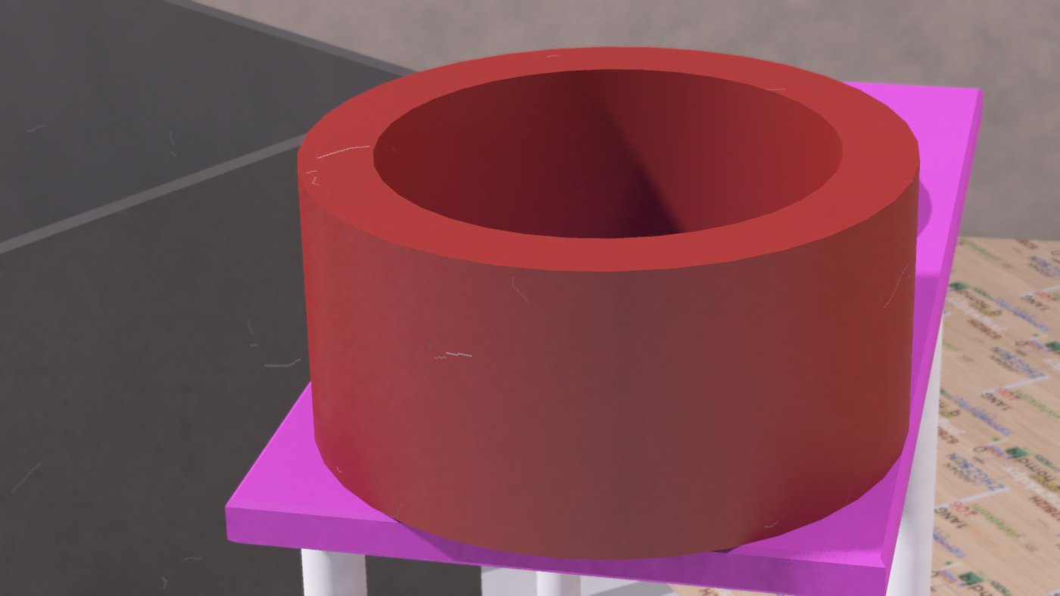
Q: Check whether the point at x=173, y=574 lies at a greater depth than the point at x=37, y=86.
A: No.
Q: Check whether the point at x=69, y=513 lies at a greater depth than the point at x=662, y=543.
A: Yes.
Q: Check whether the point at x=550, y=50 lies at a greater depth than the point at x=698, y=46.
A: No.
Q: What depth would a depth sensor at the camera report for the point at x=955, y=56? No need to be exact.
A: In this image, the depth of the point at x=955, y=56 is roughly 3.13 metres.
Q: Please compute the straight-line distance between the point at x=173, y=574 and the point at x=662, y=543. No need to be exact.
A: The point at x=173, y=574 and the point at x=662, y=543 sit about 0.38 metres from each other.
